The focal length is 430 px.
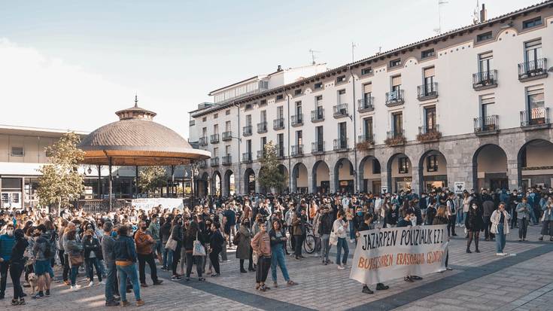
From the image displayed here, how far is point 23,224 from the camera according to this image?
14.0 meters

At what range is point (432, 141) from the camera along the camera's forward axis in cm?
3203

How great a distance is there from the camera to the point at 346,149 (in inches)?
1512

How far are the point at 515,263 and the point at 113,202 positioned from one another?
23.6m

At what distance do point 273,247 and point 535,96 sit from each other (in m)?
23.8

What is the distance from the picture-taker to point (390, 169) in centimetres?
3547

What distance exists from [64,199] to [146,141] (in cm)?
598

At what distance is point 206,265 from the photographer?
13.9 metres

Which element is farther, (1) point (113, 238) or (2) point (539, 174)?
(2) point (539, 174)

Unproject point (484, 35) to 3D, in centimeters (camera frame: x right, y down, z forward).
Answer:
(1417, -819, 2917)

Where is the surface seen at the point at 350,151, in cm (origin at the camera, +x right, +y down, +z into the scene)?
(658, -34, 3828)

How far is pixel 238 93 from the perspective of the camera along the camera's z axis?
56.8m

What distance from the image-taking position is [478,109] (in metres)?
29.5

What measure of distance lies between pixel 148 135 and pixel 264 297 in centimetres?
2141

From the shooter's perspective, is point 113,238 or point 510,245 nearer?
point 113,238

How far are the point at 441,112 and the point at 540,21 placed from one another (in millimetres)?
8354

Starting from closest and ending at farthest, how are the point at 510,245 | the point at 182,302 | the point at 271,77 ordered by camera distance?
1. the point at 182,302
2. the point at 510,245
3. the point at 271,77

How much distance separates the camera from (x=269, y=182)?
138 feet

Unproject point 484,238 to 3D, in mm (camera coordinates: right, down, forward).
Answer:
(8403, 3337, 17297)

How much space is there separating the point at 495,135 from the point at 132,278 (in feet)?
86.9

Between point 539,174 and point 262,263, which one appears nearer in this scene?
point 262,263

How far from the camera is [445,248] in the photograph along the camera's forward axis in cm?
1139

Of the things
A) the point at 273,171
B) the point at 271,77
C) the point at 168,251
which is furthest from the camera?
the point at 271,77
